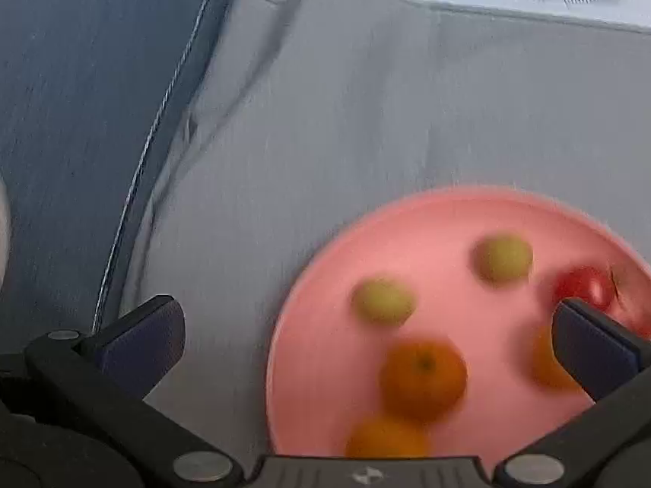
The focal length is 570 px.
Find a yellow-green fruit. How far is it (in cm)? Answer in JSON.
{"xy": [503, 259], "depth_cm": 27.5}
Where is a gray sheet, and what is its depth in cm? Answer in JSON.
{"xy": [342, 98], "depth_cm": 35.6}
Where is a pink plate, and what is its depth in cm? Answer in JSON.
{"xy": [325, 355], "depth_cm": 24.8}
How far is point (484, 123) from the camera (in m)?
0.354
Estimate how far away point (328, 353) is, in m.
0.249
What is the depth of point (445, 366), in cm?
22.6
